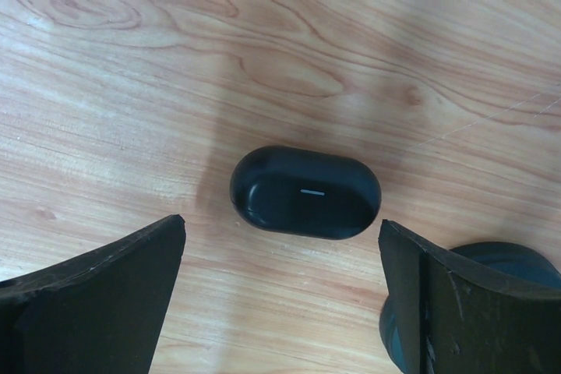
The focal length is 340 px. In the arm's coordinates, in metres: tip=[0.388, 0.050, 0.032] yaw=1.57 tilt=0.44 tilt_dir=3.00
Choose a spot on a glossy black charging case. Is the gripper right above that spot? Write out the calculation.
Glossy black charging case: pixel (305, 192)
Where the gripper would land: (280, 225)
Error right in the image: about 0.011 m
Error up in the image: about 0.017 m
Image right, in the arm's axes = (cos(yaw), sin(yaw)) = (cos(1.57), sin(1.57)) = (0.001, 1.000)
Image up, in the arm's axes = (-sin(yaw), cos(yaw)) = (-1.000, 0.001)
Move = error right * image right + error up * image up = 0.011 * (0.001, 1.000) + 0.017 * (-1.000, 0.001) = (-0.017, 0.011) m
New position = tip + move = (0.388, 0.050) + (-0.017, 0.011) = (0.371, 0.061) m
Distance to move = sqrt((-0.017)^2 + 0.011^2) = 0.02025 m
Lined up (within 0.02 m)? 0.02025 >= 0.02, so no
